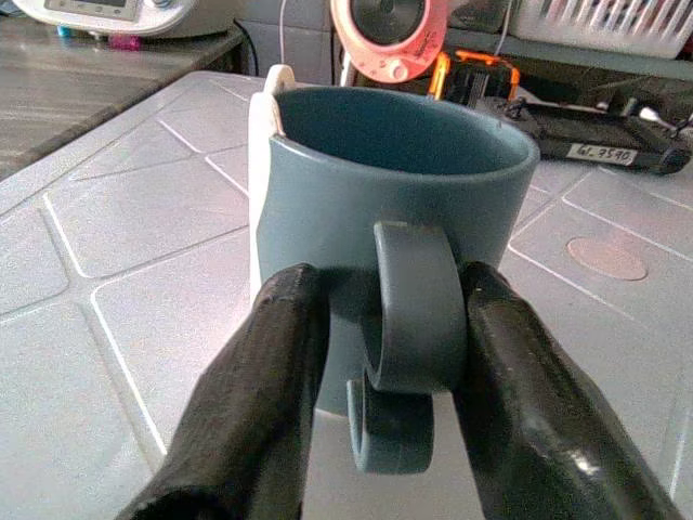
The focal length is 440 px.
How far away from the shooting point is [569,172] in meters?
0.39

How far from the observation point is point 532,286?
0.754 ft

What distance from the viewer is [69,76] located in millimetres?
459

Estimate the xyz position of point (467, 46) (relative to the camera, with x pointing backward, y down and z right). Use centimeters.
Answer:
(-54.5, -25.4, 16.0)

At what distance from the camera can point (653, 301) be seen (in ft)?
0.76

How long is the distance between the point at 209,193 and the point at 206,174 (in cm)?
2.9

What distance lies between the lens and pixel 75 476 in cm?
12.1

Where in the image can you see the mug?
(379,163)

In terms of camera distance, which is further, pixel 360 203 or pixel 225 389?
pixel 360 203

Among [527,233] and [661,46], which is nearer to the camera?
[527,233]

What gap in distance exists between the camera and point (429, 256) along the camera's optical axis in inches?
3.20

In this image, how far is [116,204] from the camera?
253mm

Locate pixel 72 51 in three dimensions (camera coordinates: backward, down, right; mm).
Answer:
(-551, -248, -338)

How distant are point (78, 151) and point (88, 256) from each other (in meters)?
0.14

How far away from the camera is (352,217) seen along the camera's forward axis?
9.3 cm

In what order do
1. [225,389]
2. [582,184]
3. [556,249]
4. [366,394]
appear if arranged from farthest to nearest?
[582,184], [556,249], [366,394], [225,389]

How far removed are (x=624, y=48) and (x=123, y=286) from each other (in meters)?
0.63

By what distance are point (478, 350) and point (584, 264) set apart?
0.23 meters
